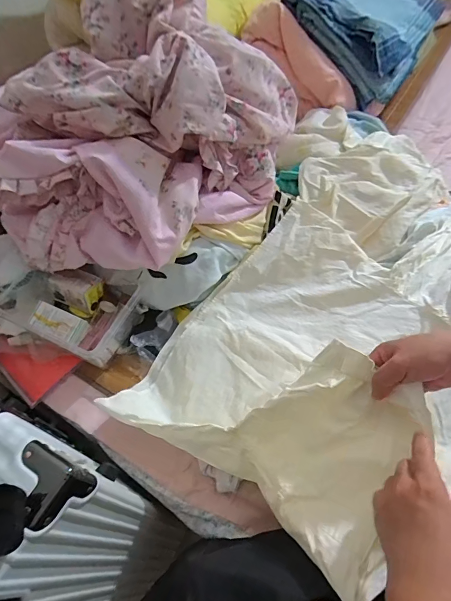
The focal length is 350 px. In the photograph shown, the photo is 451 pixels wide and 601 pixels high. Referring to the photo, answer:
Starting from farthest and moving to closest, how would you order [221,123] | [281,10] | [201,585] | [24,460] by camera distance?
[281,10]
[221,123]
[201,585]
[24,460]

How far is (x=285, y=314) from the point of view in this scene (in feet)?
1.934

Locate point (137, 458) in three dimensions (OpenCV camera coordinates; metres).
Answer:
(-0.140, 0.254, 0.535)

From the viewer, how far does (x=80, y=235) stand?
0.579 meters

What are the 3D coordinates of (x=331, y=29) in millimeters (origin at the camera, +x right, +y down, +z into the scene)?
(211, -525, 777)

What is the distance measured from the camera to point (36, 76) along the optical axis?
0.552 m

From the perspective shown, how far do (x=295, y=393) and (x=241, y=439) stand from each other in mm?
101

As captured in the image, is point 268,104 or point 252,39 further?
point 252,39

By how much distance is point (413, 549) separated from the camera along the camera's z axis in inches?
9.88

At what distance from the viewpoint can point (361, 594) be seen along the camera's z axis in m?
0.295

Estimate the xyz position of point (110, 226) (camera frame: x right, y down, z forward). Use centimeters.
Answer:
(-17.4, -10.6, 56.0)

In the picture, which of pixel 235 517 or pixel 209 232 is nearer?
pixel 235 517

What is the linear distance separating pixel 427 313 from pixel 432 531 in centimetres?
34.3

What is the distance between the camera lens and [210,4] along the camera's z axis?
81.2 cm

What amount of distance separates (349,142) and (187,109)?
37.9cm

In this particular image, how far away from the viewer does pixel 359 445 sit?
399 mm

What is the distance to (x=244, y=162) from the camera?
611mm

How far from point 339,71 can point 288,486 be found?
31.75 inches

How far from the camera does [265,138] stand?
58.4 cm

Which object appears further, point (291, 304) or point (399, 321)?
point (291, 304)

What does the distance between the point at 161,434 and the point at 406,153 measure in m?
0.679

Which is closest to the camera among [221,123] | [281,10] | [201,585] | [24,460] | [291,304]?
[24,460]

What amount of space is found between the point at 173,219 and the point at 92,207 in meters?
0.132
